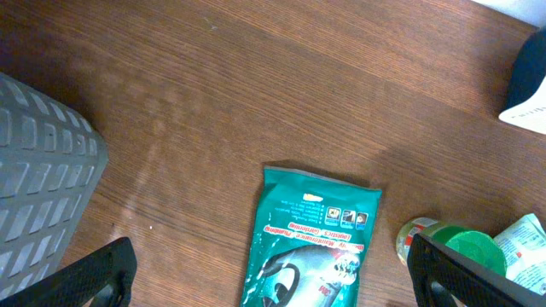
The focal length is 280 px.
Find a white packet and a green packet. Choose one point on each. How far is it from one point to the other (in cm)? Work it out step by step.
White packet: pixel (520, 241), depth: about 31.7 cm
Green packet: pixel (317, 210), depth: about 31.4 cm
Difference across the image: about 23.9 cm
Depth difference = 31.7 - 31.4 = 0.3 cm
Straight-line distance = sqrt(difference across the image^2 + depth difference^2) = sqrt(23.9^2 + 0.3^2) = 23.9 cm
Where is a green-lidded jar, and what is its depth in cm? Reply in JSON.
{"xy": [465, 240], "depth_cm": 25.9}
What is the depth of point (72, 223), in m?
0.293
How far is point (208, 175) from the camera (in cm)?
33.6
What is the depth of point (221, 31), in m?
0.353
